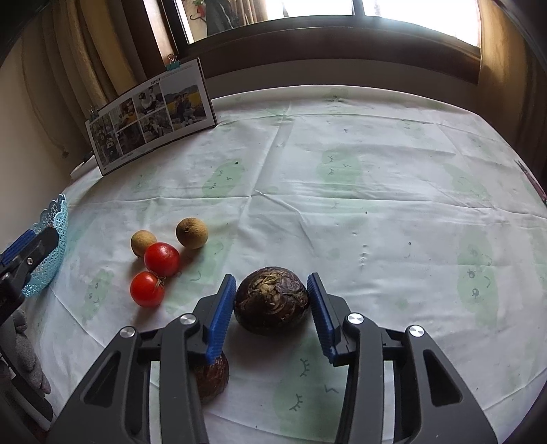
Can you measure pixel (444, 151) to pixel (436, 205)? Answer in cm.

11.6 cm.

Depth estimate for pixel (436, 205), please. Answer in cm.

14.2 cm.

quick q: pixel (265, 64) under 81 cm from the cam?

Yep.

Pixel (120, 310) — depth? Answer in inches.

5.4 in.

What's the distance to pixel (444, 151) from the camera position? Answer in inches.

7.4 in.

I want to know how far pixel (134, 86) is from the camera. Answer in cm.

27.4 cm.

